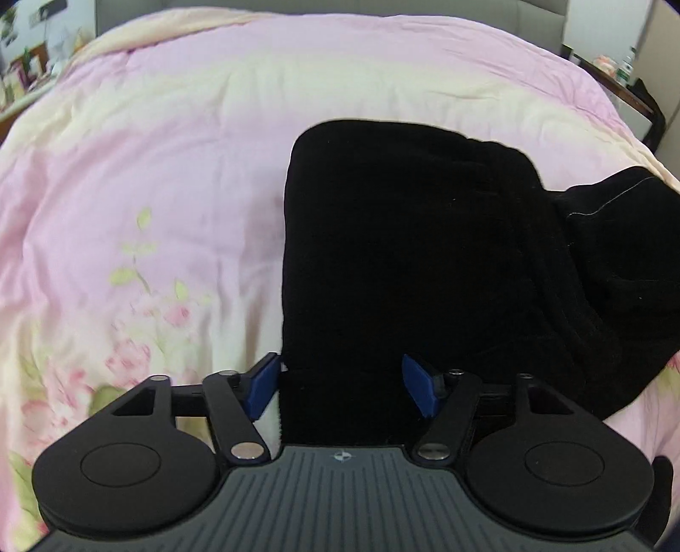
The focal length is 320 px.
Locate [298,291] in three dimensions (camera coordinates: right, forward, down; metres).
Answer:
(-0.022, 0.151, 0.004)

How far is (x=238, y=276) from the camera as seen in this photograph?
19.5cm

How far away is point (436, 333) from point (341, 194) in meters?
0.088

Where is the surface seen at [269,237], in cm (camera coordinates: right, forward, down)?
(-5.2, 21.6, -3.0)

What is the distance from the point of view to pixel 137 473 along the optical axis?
1.78 inches

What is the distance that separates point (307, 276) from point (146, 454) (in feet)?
0.365

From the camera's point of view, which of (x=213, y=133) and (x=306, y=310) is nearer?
(x=306, y=310)

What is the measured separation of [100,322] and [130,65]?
0.570 meters

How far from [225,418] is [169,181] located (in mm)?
231

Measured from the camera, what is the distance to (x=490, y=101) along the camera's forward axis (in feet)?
1.324

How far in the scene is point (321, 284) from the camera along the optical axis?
0.150 m

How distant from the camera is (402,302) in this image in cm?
15.3

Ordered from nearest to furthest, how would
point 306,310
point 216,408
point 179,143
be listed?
point 216,408 → point 306,310 → point 179,143

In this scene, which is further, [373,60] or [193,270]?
[373,60]

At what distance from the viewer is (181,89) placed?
31.4 cm

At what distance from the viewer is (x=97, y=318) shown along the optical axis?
158mm

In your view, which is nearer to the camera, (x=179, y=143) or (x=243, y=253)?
(x=243, y=253)

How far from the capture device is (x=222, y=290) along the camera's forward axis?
18.8cm

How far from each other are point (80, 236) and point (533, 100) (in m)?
0.692

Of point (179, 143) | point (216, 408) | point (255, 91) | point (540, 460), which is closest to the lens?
point (540, 460)

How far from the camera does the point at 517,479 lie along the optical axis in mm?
47

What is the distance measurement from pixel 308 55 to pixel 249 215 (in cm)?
34.8

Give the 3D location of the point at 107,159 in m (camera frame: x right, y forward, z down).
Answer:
(-0.239, 0.237, -0.124)
